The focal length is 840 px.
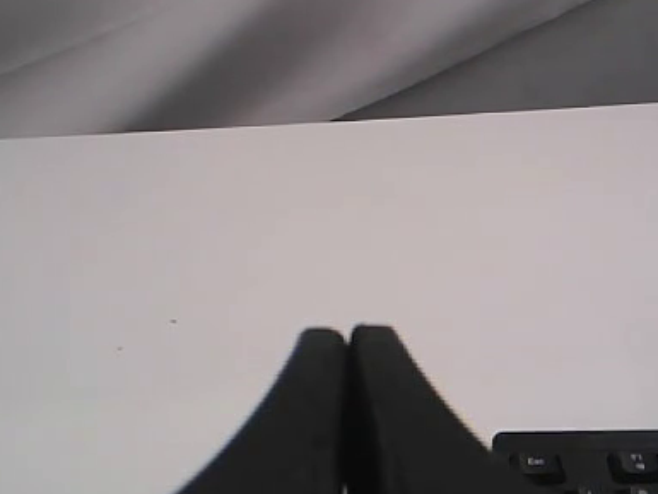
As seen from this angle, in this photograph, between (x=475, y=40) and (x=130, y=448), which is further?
(x=475, y=40)

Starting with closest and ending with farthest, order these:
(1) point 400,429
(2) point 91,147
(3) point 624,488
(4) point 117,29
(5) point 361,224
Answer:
(1) point 400,429
(3) point 624,488
(5) point 361,224
(2) point 91,147
(4) point 117,29

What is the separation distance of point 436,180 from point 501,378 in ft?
0.587

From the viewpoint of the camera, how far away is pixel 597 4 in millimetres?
782

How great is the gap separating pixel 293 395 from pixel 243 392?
1.059ft

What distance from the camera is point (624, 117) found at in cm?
59.8

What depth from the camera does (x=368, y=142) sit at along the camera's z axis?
592mm

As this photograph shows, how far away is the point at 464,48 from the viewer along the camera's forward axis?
2.662ft

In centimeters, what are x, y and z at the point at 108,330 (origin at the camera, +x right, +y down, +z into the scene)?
(-11.7, 4.4, 45.3)

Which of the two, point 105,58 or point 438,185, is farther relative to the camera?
point 105,58

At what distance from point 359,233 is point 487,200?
0.086 metres

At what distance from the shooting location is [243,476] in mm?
78

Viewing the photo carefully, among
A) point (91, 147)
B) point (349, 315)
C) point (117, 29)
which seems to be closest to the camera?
point (349, 315)

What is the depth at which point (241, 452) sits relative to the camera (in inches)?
3.26

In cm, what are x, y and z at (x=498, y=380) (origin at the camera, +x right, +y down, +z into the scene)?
(8.1, 6.4, 40.6)

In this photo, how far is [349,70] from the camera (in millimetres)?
824

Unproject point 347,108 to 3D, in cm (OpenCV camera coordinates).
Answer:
(1.9, -14.1, 85.0)

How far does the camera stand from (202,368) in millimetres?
427

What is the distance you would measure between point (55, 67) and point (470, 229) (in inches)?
18.50

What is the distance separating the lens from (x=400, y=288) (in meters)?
0.466

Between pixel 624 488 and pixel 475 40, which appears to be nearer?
pixel 624 488

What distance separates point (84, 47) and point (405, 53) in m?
0.303

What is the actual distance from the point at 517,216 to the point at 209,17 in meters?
0.392
